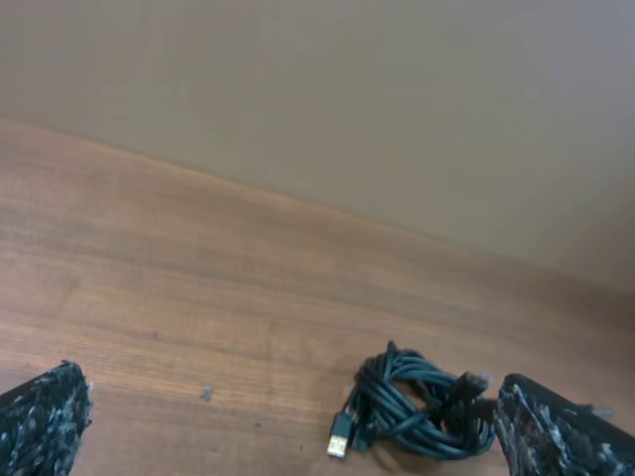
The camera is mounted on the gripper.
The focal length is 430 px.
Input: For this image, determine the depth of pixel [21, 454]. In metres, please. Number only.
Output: 0.072
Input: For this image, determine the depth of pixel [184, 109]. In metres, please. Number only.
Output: 0.560
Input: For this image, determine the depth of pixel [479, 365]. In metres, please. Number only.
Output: 0.448
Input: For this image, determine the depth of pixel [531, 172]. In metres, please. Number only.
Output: 0.669
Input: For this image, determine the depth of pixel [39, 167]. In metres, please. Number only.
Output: 0.458
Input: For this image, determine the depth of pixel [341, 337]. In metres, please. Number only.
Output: 0.403
